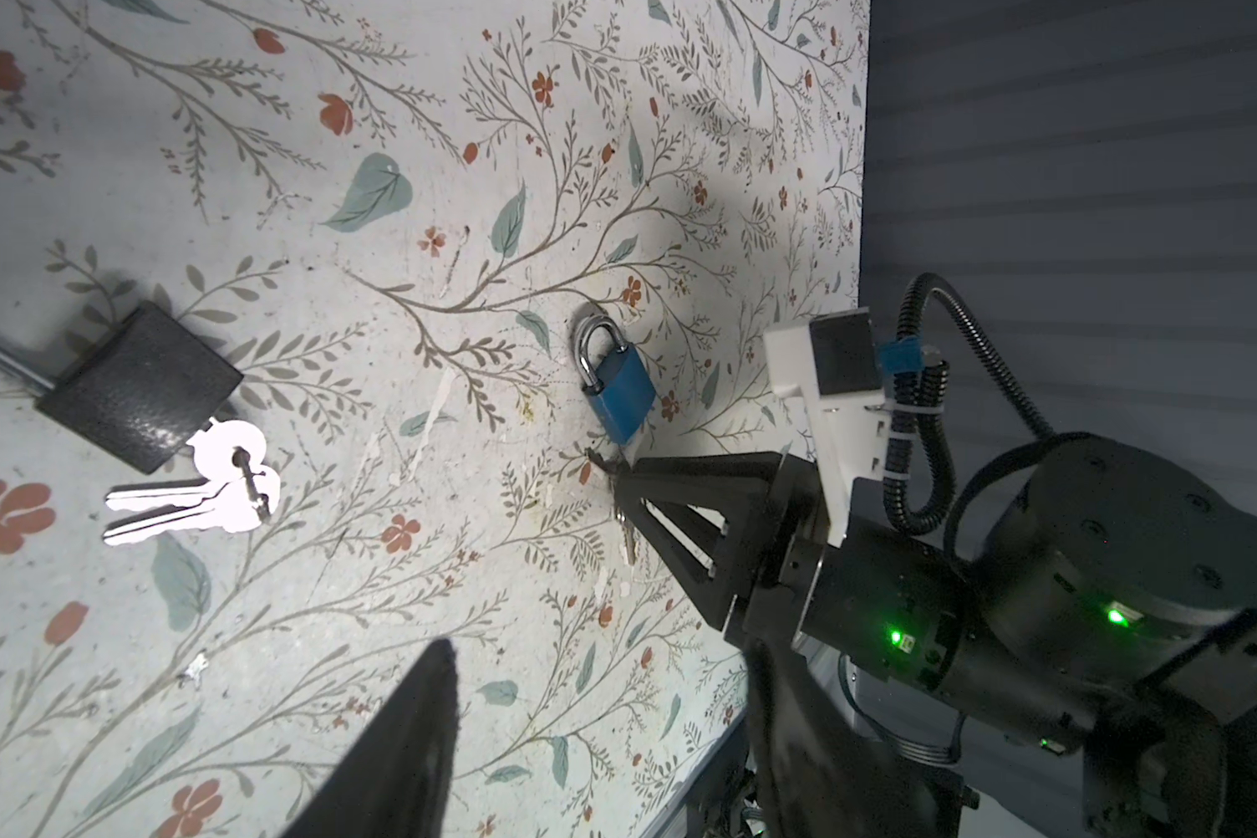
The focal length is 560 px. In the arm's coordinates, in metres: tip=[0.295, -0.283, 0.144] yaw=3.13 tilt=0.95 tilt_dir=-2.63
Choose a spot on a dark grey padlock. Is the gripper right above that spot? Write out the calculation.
Dark grey padlock: pixel (145, 388)
Going straight down, the gripper lands at: (279, 511)
Error right in the image ~ -0.034 m
Error up in the image ~ 0.040 m
Image right, in the arm's axes = (cos(yaw), sin(yaw)) = (cos(3.13), sin(3.13)) = (-1.000, 0.012)
Image up, in the arm's axes = (-sin(yaw), cos(yaw)) = (-0.012, -1.000)
Move = error right * image right + error up * image up = -0.034 * (-1.000, 0.012) + 0.040 * (-0.012, -1.000) = (0.034, -0.040) m
Target = tip + move = (0.295, -0.283) + (0.034, -0.040) = (0.329, -0.323) m
Distance to move = sqrt(0.034**2 + (-0.040)**2) = 0.052 m
Lined up (within 0.02 m)? 0.052 >= 0.02, so no
